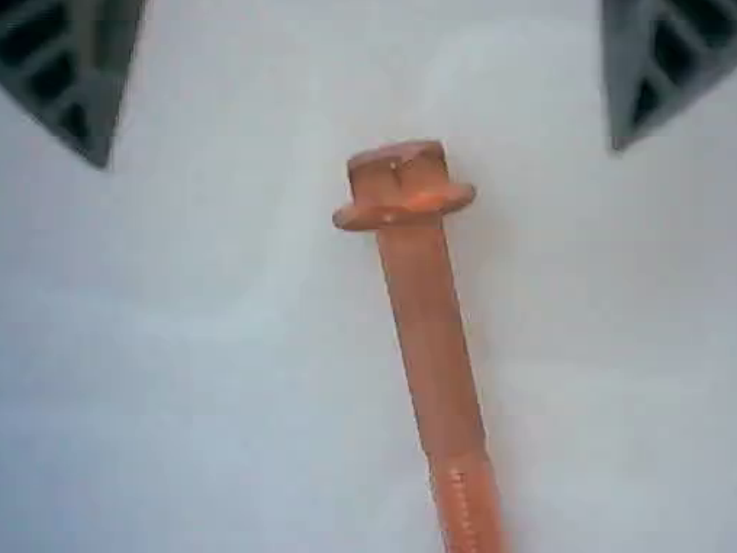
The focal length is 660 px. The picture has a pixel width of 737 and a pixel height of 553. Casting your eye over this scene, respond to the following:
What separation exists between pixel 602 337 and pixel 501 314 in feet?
0.107

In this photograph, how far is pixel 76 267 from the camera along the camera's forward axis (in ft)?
0.666

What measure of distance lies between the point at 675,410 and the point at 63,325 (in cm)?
19.0

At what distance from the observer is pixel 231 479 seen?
198 millimetres

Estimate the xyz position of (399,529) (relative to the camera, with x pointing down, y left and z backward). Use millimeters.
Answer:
(75, -9, -198)

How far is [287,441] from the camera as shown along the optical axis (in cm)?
20.0

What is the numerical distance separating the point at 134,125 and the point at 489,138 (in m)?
0.114

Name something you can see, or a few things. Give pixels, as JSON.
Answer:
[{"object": "copper-coloured flanged metal bolt", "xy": [425, 365]}]

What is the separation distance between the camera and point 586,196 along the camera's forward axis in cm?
21.5

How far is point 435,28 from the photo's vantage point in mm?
219

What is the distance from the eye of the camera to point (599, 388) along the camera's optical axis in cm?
20.7

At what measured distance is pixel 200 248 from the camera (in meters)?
0.206

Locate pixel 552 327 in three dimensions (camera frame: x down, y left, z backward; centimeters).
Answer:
(1.6, -5.8, -20.9)

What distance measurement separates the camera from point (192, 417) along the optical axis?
199 millimetres

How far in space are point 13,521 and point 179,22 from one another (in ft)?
0.527
